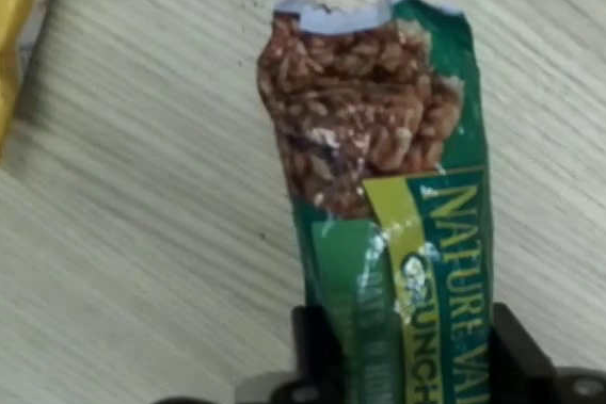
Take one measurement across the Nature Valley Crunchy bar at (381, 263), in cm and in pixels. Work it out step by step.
True size ≈ 3.6 cm
Endpoints: (304, 272), (490, 251)
Apparent size = √((490 - 304)² + (272 - 251)²) = 187 px
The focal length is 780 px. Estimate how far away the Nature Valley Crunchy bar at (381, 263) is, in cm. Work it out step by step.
Depth = focal length · true size / apparent size = 780 · 3.6 / 187 = 15.0 cm
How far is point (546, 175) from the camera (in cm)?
21.7
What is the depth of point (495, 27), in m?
0.208
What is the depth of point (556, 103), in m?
0.212
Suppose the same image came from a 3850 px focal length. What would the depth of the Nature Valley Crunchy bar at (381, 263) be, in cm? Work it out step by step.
Depth = focal length · true size / apparent size = 3850 · 3.6 / 187 = 74.1 cm
